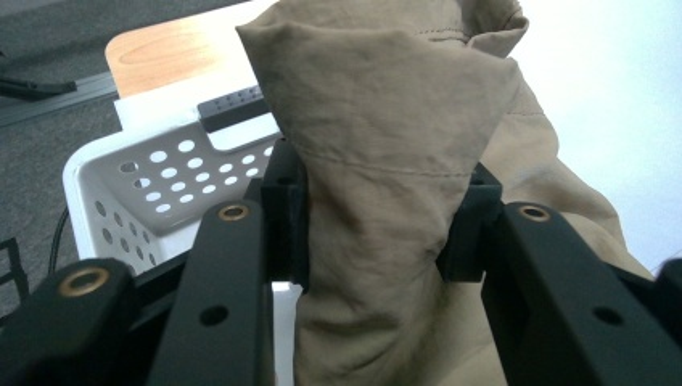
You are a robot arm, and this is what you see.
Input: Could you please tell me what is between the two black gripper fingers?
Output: The khaki-brown cloth
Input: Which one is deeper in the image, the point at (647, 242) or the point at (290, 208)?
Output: the point at (647, 242)
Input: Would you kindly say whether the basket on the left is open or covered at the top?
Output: The basket is open at the top.
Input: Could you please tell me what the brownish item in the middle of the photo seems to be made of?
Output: It seems to be made of woven fabric.
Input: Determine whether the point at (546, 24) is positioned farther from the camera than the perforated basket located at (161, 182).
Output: yes
